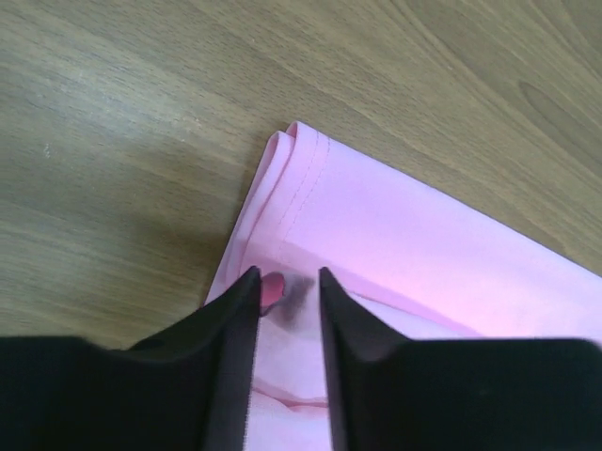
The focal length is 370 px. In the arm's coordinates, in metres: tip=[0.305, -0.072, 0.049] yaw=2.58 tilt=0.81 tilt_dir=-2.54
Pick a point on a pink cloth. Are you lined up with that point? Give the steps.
Pink cloth: pixel (431, 265)
Where the gripper would land, going straight down: (265, 260)
Gap right in the picture ~ 0.103 m
Gap up in the picture ~ -0.014 m
Picture right, in the arm's axes = (cos(yaw), sin(yaw)) = (cos(2.58), sin(2.58)) = (-0.846, 0.533)
Picture up, in the arm's axes = (-sin(yaw), cos(yaw)) = (-0.533, -0.846)
Move = gap right * picture right + gap up * picture up = 0.103 * (-0.846, 0.533) + (-0.014) * (-0.533, -0.846) = (-0.080, 0.067) m
Target = tip + move = (0.305, -0.072) + (-0.080, 0.067) = (0.225, -0.005) m
Length of the move = sqrt((-0.080)**2 + 0.067**2) = 0.104 m
Lined up (within 0.02 m)? 0.104 >= 0.02, so no
